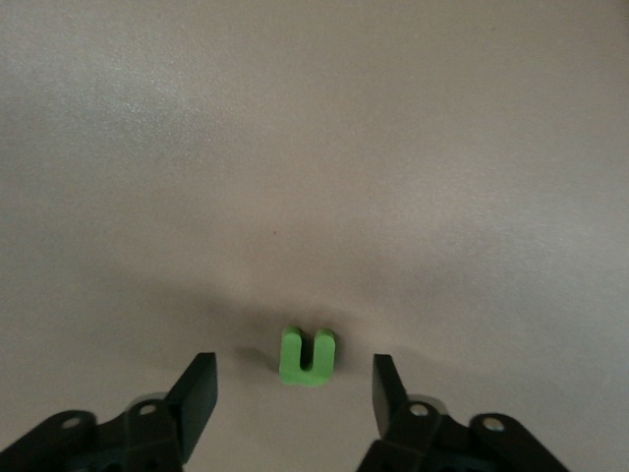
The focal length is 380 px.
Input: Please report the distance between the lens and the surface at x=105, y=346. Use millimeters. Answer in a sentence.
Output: Judging by eye, the surface at x=105, y=346 is 167 millimeters from the camera.
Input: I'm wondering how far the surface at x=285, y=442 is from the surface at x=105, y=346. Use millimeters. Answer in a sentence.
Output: The surface at x=285, y=442 lies at a distance from the surface at x=105, y=346 of about 92 millimeters.
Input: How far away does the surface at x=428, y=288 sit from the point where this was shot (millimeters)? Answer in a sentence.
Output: Seen from the camera, the surface at x=428, y=288 lies at a depth of 169 millimeters.
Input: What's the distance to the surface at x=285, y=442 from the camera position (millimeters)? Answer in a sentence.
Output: The photo places the surface at x=285, y=442 at a depth of 177 millimeters.
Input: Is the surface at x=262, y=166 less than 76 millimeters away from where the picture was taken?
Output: No
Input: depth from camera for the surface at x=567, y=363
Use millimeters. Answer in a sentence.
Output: The camera sees the surface at x=567, y=363 at a depth of 177 millimeters.
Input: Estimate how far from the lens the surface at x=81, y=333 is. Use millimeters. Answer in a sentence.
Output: The distance between the camera and the surface at x=81, y=333 comes out to 166 millimeters.
